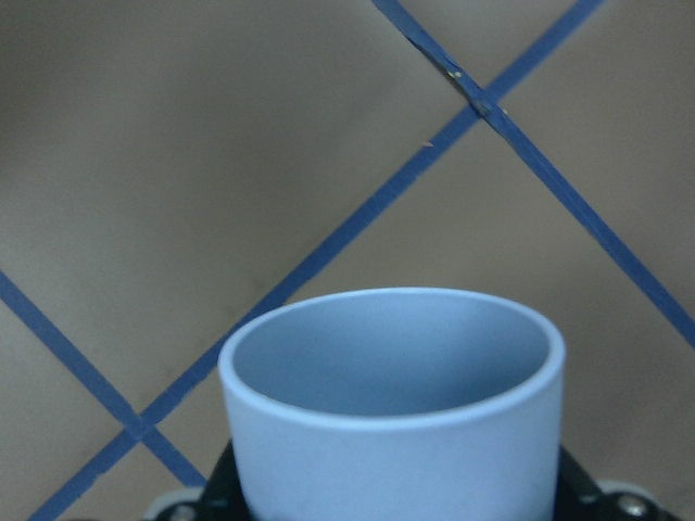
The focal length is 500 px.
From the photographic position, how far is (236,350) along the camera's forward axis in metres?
0.15

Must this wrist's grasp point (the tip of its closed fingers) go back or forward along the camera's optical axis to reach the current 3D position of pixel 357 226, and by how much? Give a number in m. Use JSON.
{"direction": "forward", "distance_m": 0.097}

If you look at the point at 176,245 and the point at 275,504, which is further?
the point at 176,245

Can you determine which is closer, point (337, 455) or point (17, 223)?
point (337, 455)

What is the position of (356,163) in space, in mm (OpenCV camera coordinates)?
(4, -50, 257)

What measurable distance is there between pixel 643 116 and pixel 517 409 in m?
0.22

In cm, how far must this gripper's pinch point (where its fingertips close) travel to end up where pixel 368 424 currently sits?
8.0

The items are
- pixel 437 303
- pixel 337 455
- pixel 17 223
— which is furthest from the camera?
pixel 17 223

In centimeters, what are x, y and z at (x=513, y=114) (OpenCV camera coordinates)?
(8.5, -7.6, 26.0)

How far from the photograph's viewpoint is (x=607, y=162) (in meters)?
0.26

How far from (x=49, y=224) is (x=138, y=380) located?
0.09 meters

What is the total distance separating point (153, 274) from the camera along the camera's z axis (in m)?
0.25

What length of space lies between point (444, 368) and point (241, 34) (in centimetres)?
19.8

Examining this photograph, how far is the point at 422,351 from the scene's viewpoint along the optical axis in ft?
0.49

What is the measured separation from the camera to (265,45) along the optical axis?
255 millimetres

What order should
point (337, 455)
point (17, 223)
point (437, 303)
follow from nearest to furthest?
point (337, 455) → point (437, 303) → point (17, 223)

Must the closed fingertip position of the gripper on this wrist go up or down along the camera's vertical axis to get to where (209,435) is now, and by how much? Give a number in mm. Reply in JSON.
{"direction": "down", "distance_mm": 30}

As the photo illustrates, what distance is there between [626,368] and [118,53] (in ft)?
1.00

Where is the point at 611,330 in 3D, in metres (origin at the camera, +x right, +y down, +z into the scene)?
(0.138, 0.036, 0.264)

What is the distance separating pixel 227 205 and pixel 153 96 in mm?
66

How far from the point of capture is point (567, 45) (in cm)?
26.1

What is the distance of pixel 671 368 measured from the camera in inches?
10.45

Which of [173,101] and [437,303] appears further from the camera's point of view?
[173,101]

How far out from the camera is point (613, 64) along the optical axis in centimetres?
26.2

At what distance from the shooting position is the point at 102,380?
0.25 metres

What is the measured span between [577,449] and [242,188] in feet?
0.72

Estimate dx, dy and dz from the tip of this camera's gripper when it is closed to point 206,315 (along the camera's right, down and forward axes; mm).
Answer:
(-84, -31, 94)
